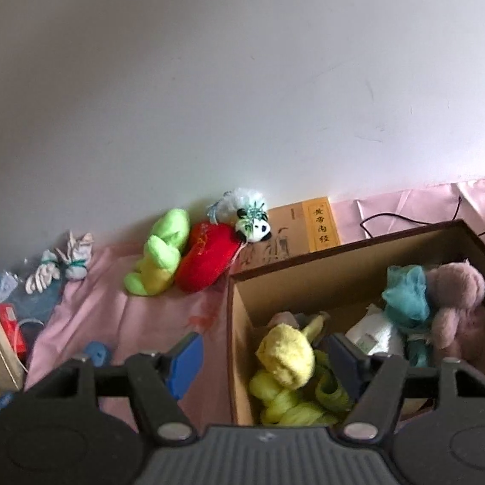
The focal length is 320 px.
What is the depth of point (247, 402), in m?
0.314
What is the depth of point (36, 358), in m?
0.492
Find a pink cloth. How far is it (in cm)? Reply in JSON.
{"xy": [156, 302], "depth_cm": 56.0}
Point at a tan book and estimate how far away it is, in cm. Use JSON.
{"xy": [300, 229], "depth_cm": 58.6}
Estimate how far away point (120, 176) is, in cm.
59.5
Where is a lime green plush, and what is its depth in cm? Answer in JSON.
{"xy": [159, 251], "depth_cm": 51.3}
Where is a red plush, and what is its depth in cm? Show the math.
Location: (208, 256)
Edge pixels: (189, 251), (229, 266)
Apparent size = sqrt((229 - 189)^2 + (266 - 251)^2) = 43 px
True size: about 7.7 cm
Depth = focal length * true size / apparent size = 320 * 7.7 / 43 = 57.3 cm
